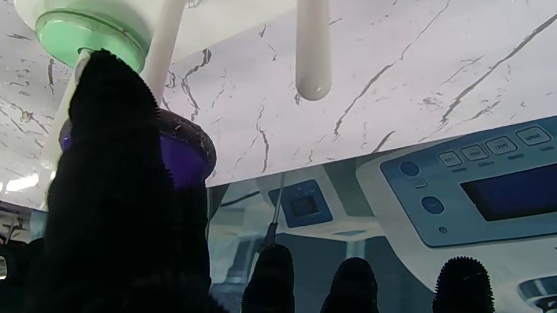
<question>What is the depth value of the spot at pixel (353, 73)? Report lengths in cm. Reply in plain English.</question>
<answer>It's about 23.0 centimetres away.</answer>
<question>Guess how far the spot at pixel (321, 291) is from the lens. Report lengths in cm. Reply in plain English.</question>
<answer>Looks like 49.1 centimetres.</answer>
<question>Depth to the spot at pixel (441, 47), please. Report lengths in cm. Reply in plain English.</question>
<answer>Maybe 20.3 centimetres.</answer>
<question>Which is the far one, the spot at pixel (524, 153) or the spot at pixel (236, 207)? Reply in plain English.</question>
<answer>I think the spot at pixel (236, 207).</answer>
